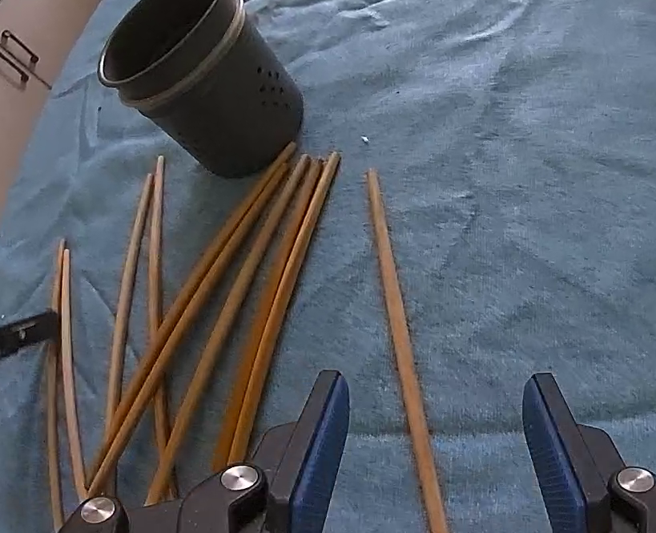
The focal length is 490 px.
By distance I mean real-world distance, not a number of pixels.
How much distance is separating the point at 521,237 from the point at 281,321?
12.1 cm

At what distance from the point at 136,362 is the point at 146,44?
18.2 cm

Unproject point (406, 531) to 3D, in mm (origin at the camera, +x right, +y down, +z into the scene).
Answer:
(28, 113, 186)

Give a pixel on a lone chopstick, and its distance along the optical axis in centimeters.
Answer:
(403, 329), 21.2 centimeters

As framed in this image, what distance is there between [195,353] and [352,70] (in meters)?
0.187

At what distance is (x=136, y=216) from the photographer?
0.312m

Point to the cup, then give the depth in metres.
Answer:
(211, 80), 0.220 metres

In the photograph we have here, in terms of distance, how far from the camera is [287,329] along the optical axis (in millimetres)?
242

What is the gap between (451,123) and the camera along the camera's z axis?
24.2 cm

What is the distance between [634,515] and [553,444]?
0.024 m

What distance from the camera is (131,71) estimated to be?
24.1cm

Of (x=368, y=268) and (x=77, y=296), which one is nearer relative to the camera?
(x=368, y=268)

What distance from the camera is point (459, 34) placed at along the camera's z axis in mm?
259

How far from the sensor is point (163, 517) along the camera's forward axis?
0.078m

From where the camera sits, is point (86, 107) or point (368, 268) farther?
point (86, 107)

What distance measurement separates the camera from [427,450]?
189 mm

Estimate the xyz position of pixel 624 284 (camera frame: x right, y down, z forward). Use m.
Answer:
(0.124, 0.008, 0.181)

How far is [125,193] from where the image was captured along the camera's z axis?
335 millimetres

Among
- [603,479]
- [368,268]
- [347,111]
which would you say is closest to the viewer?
[603,479]
